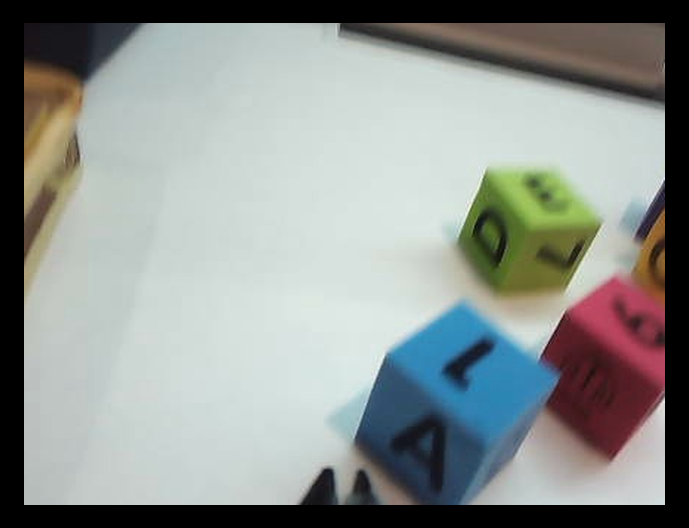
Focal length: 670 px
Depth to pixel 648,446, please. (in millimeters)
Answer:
roughly 305 mm
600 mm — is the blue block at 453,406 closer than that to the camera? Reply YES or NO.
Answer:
YES
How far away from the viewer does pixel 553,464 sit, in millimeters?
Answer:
roughly 287 mm
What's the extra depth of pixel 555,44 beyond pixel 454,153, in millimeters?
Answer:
roughly 212 mm
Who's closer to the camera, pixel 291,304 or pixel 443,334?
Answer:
pixel 443,334
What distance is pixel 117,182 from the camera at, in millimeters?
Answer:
roughly 366 mm
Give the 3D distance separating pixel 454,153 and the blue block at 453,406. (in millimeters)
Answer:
roughly 277 mm
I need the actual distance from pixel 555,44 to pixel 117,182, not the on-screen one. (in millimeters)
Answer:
roughly 503 mm
